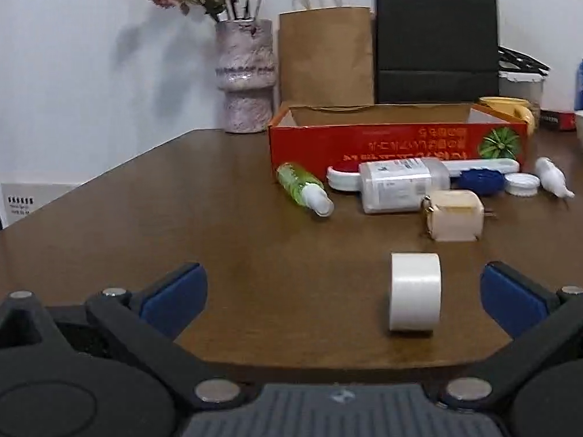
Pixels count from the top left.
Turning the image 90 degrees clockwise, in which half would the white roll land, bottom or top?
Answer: bottom
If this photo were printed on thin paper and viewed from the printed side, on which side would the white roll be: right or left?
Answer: right
